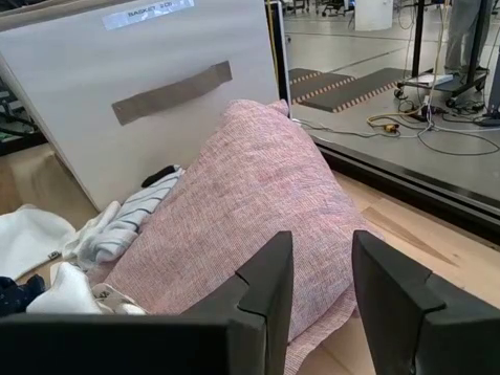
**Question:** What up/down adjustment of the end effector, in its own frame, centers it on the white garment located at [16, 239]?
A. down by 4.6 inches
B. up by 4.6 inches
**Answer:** A

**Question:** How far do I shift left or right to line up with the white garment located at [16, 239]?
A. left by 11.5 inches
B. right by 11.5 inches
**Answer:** A

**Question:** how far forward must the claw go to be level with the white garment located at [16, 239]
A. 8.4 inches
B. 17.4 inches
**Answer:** A

